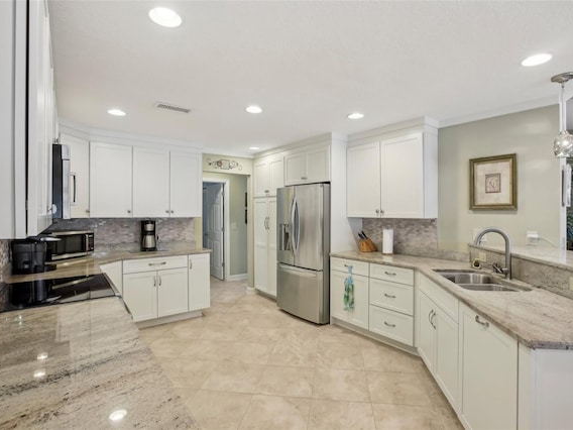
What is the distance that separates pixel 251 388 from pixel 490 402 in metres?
1.63

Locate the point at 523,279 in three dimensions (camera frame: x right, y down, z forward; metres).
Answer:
(1.67, 0.45, 2.13)

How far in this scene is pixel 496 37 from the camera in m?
1.64

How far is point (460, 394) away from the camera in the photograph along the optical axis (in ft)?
6.11

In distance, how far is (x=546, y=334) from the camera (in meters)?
1.27

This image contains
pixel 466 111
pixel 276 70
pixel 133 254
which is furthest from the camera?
pixel 133 254

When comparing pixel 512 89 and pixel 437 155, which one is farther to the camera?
pixel 437 155

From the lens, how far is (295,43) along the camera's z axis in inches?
68.9

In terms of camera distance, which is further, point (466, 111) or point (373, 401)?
point (466, 111)

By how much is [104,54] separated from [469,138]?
3143 mm

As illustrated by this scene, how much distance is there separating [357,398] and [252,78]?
2.43 meters

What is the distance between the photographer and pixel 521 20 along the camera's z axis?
1489 mm

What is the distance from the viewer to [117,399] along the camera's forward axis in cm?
82

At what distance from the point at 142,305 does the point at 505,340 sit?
11.4ft

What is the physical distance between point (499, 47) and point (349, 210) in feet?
7.64

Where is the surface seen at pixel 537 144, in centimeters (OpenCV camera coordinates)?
(219, -61, 263)

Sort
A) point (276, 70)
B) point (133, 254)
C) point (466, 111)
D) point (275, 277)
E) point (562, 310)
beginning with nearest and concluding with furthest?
point (562, 310), point (276, 70), point (466, 111), point (133, 254), point (275, 277)

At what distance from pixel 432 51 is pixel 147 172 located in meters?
3.43

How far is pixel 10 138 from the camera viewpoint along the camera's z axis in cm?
84

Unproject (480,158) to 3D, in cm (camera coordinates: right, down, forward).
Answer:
(190, -55, 296)

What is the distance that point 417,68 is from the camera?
2017 mm

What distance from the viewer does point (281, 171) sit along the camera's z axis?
14.7 feet

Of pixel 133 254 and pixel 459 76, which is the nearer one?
pixel 459 76
